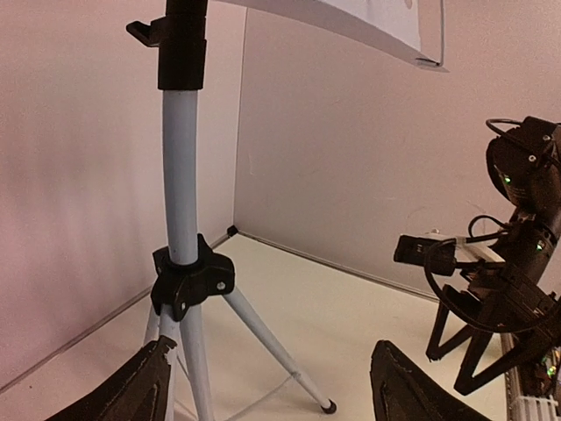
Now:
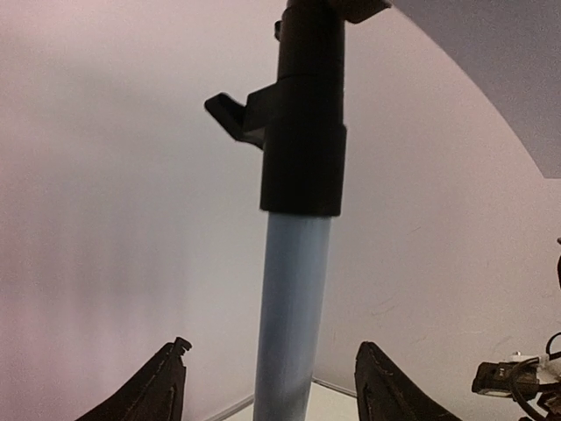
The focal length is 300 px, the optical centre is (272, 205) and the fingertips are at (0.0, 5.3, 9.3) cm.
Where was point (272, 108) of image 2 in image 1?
[163, 30]
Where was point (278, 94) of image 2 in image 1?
[166, 22]
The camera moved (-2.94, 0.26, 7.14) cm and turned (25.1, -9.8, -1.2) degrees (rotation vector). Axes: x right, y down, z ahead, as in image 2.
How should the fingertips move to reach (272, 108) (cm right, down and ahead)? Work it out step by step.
In image 1: (163, 30)
Lens distortion: too large to triangulate
Estimated depth ≈ 8.5 cm
Right of the camera = (x − centre x) × depth / focal length = (272 − 272) × 8.5 / 300 = 0.0 cm
Down from the camera = (y − centre y) × depth / focal length = (108 − 205) × 8.5 / 300 = -2.7 cm
Offset = (right, down, depth) − fingertips = (0.0, -2.7, 8.5) − (0.0, 5.3, 9.3) = (0.0, -8.0, -0.8) cm
Between the fingers? no
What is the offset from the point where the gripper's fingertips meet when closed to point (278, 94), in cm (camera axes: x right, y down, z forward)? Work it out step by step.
In image 1: (166, 22)
Lens distortion: too large to triangulate
Estimated depth ≈ 8.3 cm
Right of the camera = (x − centre x) × depth / focal length = (278 − 272) × 8.3 / 300 = 0.2 cm
Down from the camera = (y − centre y) × depth / focal length = (94 − 205) × 8.3 / 300 = -3.1 cm
Offset = (right, down, depth) − fingertips = (0.2, -3.1, 8.3) − (0.0, 5.3, 9.3) = (0.2, -8.4, -1.0) cm
Between the fingers? no
